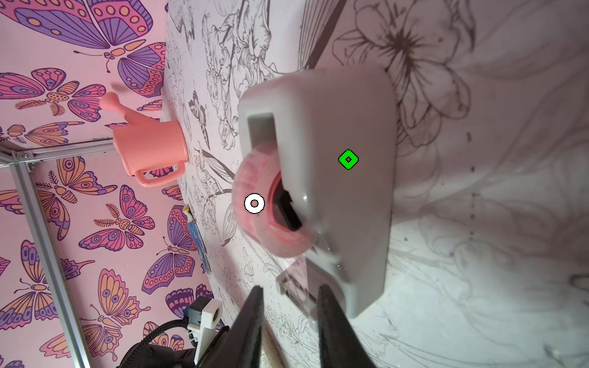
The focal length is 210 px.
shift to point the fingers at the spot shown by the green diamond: right by 21 mm, up by 60 mm
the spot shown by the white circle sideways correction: left by 14 mm
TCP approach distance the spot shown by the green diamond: 9 mm
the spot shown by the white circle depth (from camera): 77 mm
